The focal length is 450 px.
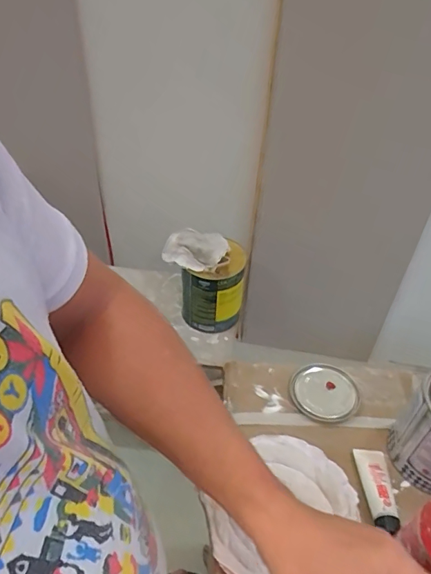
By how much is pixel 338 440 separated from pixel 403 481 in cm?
8.8

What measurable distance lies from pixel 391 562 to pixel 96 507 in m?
0.197

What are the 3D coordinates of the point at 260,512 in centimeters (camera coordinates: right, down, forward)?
(3.2, 15.9, 31.8)

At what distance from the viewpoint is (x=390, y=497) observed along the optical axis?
0.527 meters

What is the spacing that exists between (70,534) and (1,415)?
9.6cm

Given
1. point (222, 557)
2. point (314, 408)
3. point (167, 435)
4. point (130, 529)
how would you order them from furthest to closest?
point (314, 408)
point (222, 557)
point (167, 435)
point (130, 529)

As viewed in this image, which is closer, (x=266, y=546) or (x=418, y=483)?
(x=266, y=546)

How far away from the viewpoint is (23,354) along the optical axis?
0.225 meters

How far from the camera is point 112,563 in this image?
0.895ft

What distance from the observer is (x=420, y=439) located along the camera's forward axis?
1.664 feet

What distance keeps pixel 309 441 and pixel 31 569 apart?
427 millimetres

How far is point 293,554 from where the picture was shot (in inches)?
11.96

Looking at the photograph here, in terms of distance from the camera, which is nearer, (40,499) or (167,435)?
(40,499)

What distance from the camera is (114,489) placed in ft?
1.004

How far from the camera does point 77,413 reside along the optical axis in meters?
0.293

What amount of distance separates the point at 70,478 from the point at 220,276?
850mm

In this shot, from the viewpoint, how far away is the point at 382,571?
0.967 feet

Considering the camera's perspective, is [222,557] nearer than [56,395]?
No

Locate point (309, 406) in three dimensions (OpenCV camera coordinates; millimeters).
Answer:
(131, 165, 625)

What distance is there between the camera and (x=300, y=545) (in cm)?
30.4

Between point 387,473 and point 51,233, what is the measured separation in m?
0.484

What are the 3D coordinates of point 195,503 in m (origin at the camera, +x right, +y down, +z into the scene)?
(-0.059, 0.626, 1.300)

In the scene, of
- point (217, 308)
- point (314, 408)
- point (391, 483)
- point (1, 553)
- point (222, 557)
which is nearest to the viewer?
point (1, 553)
